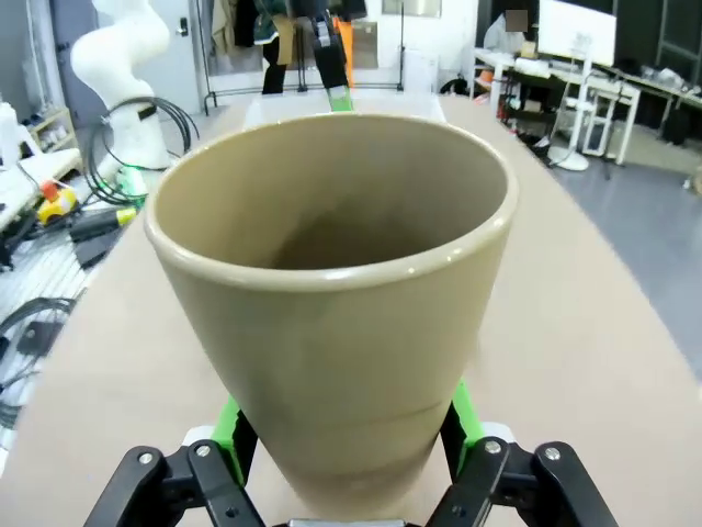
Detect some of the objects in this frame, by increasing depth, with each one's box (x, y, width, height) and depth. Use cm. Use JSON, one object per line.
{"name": "white desk", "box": [0, 97, 702, 430], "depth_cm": 29.8}
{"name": "white desk", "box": [0, 148, 82, 84], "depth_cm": 75.8}
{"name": "white computer monitor", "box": [537, 0, 79, 66], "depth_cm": 220.1}
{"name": "white desk", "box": [471, 48, 170, 117], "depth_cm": 247.9}
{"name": "hanging jacket", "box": [253, 0, 41, 65], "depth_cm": 280.5}
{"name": "hanging jacket", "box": [212, 0, 24, 55], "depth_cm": 299.4}
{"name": "hanging jacket", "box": [234, 0, 25, 47], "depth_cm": 302.0}

